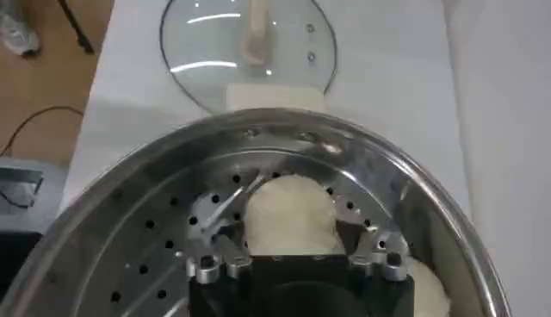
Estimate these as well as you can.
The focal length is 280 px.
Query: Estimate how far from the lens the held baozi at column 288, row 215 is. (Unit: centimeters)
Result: ~18.8 centimeters
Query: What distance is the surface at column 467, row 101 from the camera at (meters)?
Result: ~0.495 meters
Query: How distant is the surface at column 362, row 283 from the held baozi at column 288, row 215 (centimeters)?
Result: ~7.1 centimeters
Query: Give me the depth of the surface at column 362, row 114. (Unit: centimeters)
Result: ~46.1 centimeters
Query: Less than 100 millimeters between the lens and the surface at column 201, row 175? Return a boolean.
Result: false
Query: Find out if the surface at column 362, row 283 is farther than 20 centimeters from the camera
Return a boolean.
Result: false
